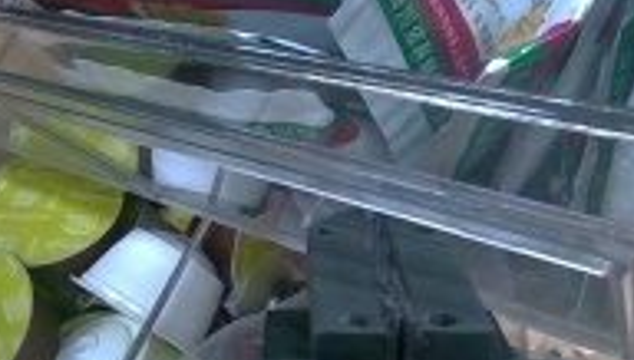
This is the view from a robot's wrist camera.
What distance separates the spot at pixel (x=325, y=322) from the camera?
around 0.082 m

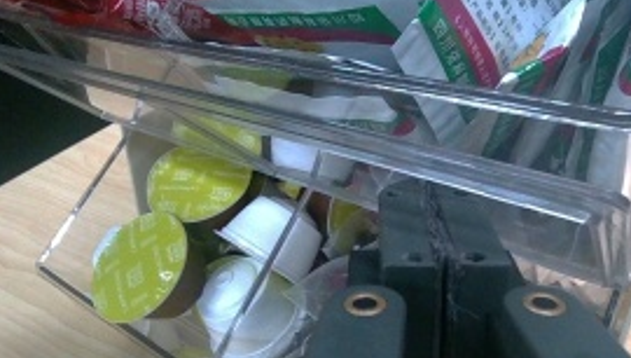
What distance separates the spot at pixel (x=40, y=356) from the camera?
around 0.332 m

